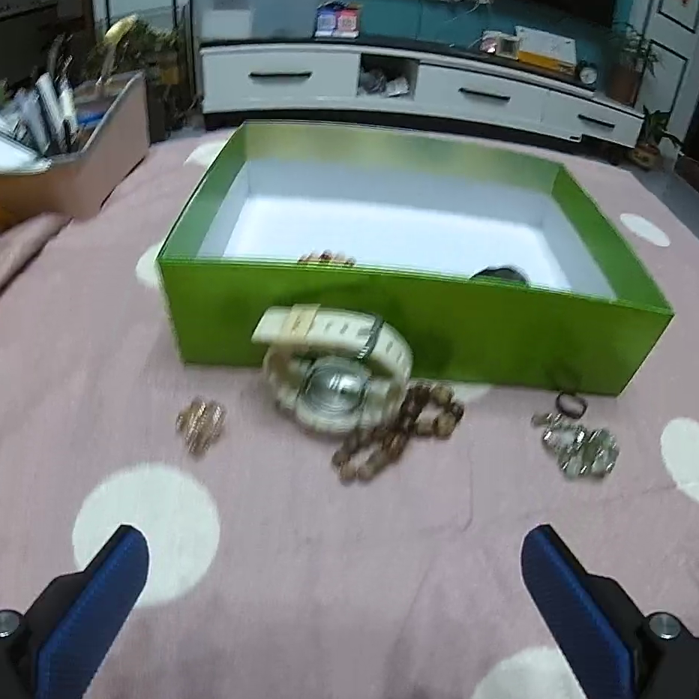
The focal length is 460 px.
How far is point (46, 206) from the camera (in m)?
0.335
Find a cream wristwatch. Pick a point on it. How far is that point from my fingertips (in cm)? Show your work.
Where the fingertips would meet: pixel (332, 516), depth ≈ 13.1 cm
Cream wristwatch: pixel (339, 370), depth ≈ 23.4 cm
Ahead = object depth - fingertip depth = 23.4 - 13.1 = 10.3 cm
Right of the fingertips ≈ 0.3 cm
Down from the fingertips ≈ -4.8 cm
Total distance = sqrt(ahead^2 + right^2 + down^2) = sqrt(10.3^2 + 0.3^2 + (-4.8)^2) = 11.4 cm
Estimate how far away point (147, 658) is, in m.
0.156
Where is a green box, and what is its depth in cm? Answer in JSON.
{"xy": [497, 332], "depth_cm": 22.4}
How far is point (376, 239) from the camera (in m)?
0.343
